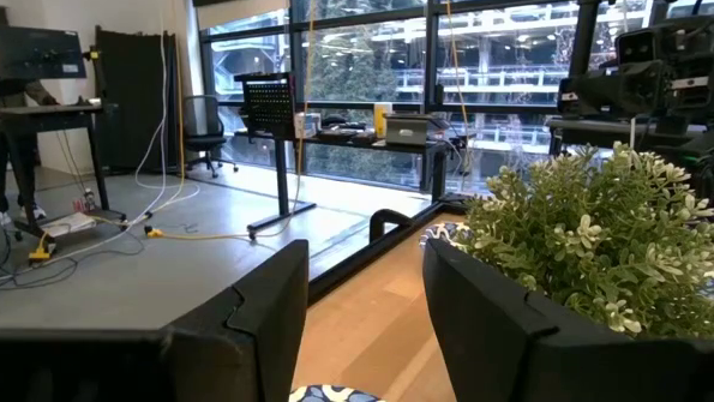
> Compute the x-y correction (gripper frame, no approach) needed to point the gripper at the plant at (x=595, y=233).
right 0.146 metres / down 0.047 metres
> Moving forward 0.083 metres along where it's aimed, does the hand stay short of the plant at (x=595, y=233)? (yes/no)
yes
